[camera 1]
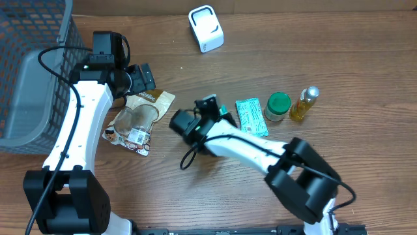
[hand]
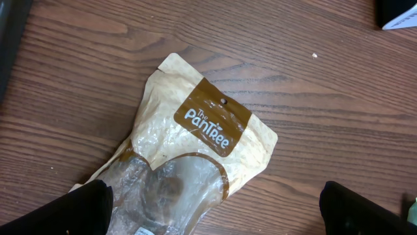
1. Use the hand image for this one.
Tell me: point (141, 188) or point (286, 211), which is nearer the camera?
point (141, 188)
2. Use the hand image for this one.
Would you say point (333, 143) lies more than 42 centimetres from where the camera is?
no
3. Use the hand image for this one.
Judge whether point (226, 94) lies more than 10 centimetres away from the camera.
yes
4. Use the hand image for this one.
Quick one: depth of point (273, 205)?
25.7 centimetres
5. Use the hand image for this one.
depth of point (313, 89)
25.6 centimetres
